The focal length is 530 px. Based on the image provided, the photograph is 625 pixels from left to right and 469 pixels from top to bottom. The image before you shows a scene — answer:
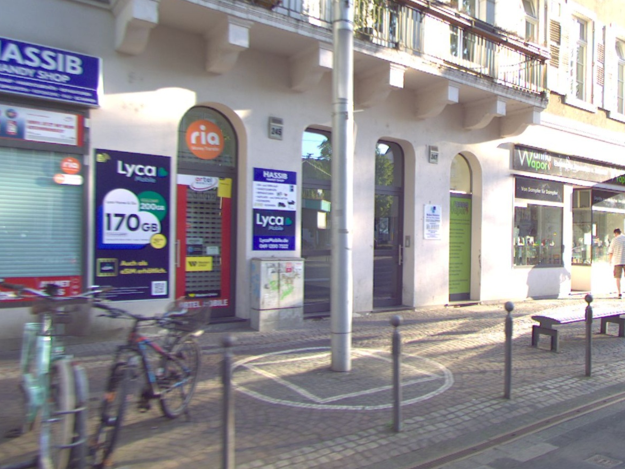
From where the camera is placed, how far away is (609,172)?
47.1 ft

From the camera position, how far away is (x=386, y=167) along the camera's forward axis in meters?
11.9

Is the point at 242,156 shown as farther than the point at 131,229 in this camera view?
Yes

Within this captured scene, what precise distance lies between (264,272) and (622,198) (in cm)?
1212

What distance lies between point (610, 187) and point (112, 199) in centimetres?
1357

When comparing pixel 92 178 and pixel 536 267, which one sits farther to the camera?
pixel 536 267

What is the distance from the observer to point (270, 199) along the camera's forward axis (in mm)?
8869

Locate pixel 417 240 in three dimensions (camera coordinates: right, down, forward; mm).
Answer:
(2154, 123, 10585)

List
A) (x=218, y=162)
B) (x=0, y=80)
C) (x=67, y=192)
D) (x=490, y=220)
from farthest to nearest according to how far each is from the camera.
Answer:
(x=490, y=220) → (x=218, y=162) → (x=67, y=192) → (x=0, y=80)

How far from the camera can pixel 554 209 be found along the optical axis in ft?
45.0

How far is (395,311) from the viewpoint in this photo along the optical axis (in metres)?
9.98

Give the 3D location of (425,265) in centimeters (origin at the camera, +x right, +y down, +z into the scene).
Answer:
(235, 61, 1071)

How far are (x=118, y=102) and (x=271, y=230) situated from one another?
9.30 ft

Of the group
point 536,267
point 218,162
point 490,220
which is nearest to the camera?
point 218,162

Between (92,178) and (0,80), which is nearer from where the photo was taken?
(0,80)

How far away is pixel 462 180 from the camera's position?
480 inches

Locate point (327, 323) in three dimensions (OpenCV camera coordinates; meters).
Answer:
(0.27, 1.41, 8.79)

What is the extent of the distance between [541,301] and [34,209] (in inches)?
396

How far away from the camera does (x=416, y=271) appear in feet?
34.7

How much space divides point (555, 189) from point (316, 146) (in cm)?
667

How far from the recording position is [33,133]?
7.15 m

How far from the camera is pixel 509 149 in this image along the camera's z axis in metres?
12.1

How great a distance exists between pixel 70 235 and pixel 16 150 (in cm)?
118
